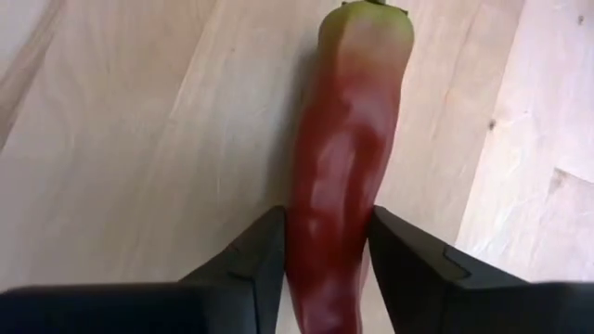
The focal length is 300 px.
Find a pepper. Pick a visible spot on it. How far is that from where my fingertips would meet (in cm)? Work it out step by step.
Where the fingertips would meet: pixel (327, 219), depth ≈ 10.9 cm
Pepper: pixel (347, 126), depth ≈ 9.6 cm
Ahead = object depth − fingertip depth = 9.6 − 10.9 = -1.3 cm
Right of the fingertips ≈ 0.5 cm
Down from the fingertips ≈ -3.2 cm
Straight-line distance = √(ahead² + right² + down²) = √((-1.3)² + 0.5² + (-3.2)²) = 3.5 cm
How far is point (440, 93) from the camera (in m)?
0.143
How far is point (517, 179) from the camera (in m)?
0.152
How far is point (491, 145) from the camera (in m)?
0.149
